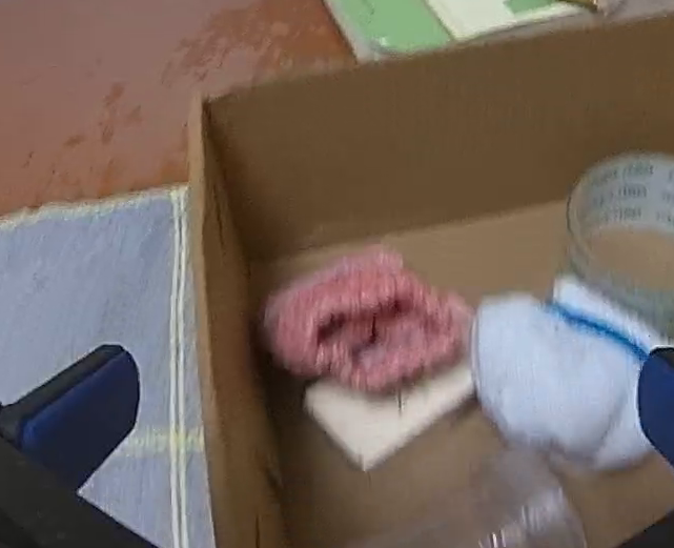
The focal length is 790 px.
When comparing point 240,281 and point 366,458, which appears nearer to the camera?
point 366,458

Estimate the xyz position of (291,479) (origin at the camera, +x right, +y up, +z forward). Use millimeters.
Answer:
(-19, -83, 308)

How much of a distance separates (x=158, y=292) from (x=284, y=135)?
0.109m

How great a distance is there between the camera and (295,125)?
0.324m

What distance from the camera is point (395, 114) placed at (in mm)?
327

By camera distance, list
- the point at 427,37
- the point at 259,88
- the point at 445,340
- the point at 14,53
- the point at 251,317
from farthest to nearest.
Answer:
the point at 14,53 > the point at 427,37 > the point at 251,317 > the point at 259,88 > the point at 445,340

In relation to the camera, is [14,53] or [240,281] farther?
[14,53]

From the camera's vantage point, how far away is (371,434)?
0.961ft

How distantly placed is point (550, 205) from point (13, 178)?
1.034 feet

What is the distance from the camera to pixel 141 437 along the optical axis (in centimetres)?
32.9

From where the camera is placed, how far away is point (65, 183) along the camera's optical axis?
0.444 m

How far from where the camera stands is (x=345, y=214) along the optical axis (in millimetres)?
367

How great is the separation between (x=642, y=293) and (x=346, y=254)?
0.145 m

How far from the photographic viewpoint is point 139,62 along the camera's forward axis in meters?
0.519

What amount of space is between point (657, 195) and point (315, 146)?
0.164 m

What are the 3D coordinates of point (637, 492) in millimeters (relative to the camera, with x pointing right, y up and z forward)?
(117, -90, 288)

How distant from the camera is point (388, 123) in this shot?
33.0cm
